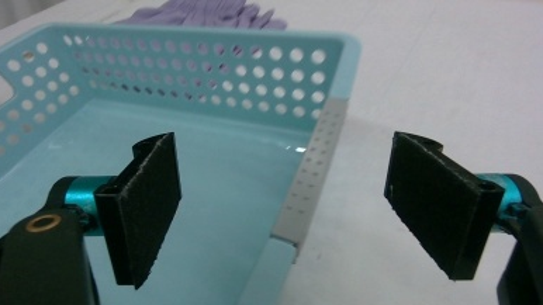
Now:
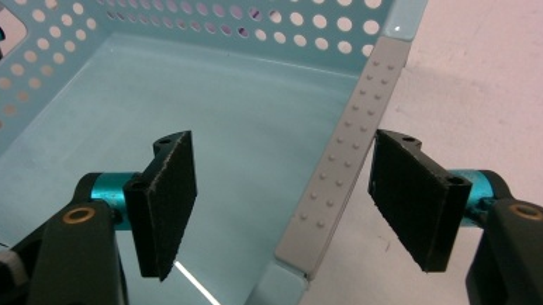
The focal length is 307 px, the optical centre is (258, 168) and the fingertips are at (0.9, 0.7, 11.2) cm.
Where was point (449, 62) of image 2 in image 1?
[367, 114]
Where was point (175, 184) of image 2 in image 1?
[153, 189]
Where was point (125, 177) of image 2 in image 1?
[102, 182]
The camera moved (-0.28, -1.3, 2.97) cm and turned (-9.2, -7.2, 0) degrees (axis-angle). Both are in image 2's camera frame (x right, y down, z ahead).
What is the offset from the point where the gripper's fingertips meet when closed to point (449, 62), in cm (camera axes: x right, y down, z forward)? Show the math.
Match in image 1: (367, 114)
Lens distortion: small
Without the rotation = (367, 114) rotated by (9.2, 7.2, 0) degrees = (419, 56)
Shift in x = 419 − 449 = -30 px
Pixels from centre = 419 − 258 = 161 px
Depth = (focal length × move right − pixels from centre × move ahead) ÷ shift = (307 × (-0.28) − 161 × 2.97) ÷ (-30) = (-85.96 − 478.17) ÷ (-30) = -564.13 ÷ (-30) = 18.8 cm
Right of the camera ≈ 11.8 cm
Down from the camera ≈ -6.6 cm
Offset = (right, down, depth) − fingertips = (11.8, -6.6, 18.8) − (0.9, 0.7, 11.2) = (10.9, -7.3, 7.6) cm
Between the fingers? no
